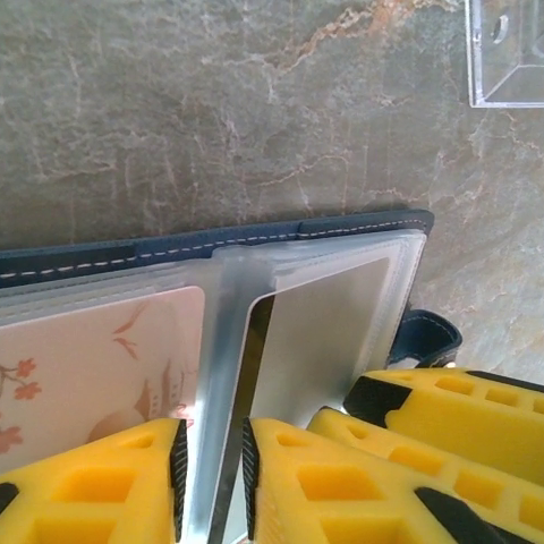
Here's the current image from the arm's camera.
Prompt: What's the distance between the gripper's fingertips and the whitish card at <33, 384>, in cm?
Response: 3.9 centimetres.

